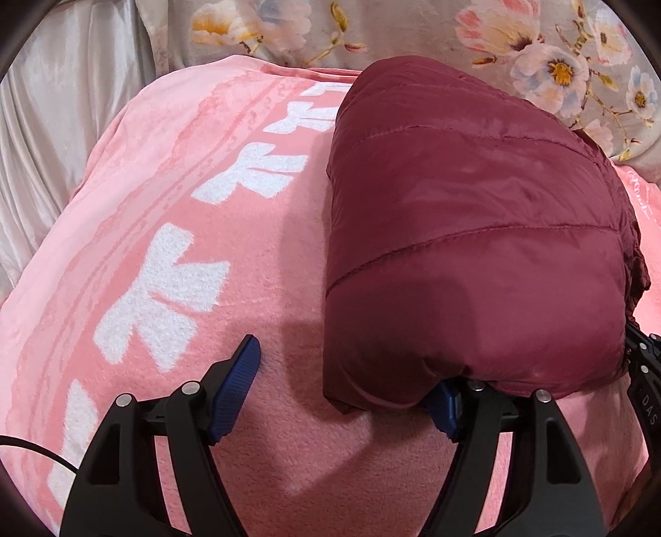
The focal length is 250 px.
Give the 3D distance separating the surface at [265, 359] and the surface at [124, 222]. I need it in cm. 22.2 cm
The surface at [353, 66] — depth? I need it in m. 0.400 m
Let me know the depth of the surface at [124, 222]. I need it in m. 0.198 m
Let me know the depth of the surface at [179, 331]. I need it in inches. 4.9 in
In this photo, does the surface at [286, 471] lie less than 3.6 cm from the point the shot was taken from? nope
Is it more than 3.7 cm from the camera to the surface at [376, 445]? yep
